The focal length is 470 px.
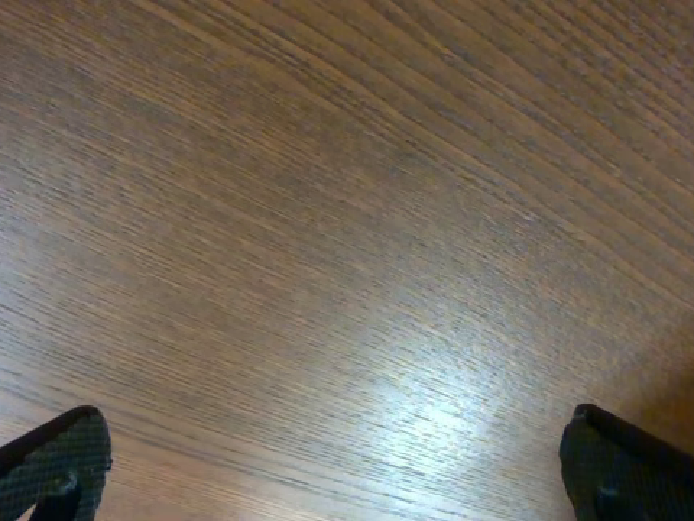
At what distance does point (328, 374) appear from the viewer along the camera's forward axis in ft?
0.631

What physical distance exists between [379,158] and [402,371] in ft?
0.294

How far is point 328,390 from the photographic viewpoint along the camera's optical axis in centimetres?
19.6

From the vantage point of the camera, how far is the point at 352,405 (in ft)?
0.659

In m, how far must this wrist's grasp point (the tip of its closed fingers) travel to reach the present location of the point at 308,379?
0.100

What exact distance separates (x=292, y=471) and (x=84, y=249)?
0.134 metres

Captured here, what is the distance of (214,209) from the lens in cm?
15.8

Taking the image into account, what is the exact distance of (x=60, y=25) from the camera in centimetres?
13.0

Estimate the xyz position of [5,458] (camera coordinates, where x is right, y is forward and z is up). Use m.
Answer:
(-0.051, 0.069, -0.029)

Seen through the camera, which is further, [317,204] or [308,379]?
[308,379]

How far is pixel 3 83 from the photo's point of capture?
136 mm

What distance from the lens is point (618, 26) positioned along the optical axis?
13.9 centimetres

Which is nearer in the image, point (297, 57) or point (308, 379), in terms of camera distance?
point (297, 57)

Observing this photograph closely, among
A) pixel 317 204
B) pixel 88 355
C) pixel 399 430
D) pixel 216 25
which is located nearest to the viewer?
pixel 216 25

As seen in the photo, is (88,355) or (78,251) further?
(88,355)

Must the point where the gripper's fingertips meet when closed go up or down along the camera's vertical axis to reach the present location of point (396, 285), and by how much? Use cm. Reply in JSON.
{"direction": "up", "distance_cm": 2.5}

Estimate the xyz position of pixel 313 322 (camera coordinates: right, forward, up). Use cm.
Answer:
(-1.3, 18.0, -2.4)

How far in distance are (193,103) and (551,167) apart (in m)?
0.118

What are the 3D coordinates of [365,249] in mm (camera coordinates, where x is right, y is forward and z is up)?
(6, 167, 4)

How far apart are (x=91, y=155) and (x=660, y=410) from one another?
0.255m

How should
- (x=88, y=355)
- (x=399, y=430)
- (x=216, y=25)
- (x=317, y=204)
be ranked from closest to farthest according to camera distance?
(x=216, y=25) < (x=317, y=204) < (x=88, y=355) < (x=399, y=430)

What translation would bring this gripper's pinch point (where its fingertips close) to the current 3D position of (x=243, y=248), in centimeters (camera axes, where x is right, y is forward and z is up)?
(-3.5, 6.9, 3.8)

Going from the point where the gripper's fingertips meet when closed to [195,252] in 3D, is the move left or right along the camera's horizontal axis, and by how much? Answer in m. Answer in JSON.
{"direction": "left", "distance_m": 0.052}

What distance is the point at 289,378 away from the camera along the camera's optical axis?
192mm

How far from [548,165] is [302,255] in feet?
0.292

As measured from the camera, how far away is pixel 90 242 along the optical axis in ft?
0.526

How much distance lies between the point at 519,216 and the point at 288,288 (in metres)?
0.086
